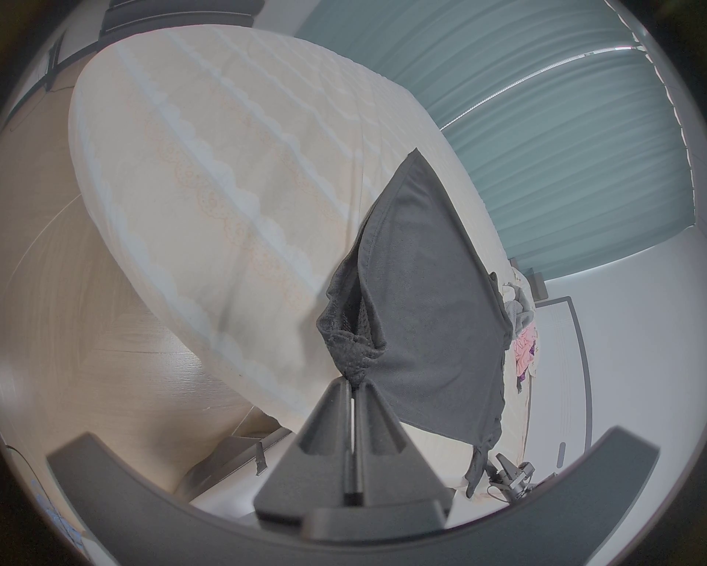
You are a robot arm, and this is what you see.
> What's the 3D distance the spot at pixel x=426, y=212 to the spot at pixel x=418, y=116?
29.3 inches
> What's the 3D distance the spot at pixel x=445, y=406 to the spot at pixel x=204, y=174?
13.5 inches
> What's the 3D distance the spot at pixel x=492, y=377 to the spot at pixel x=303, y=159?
20.7 inches
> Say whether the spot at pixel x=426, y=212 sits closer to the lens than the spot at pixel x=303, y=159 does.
No
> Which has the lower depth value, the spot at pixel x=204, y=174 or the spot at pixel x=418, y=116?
The spot at pixel x=204, y=174
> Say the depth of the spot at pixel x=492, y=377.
13.6 inches
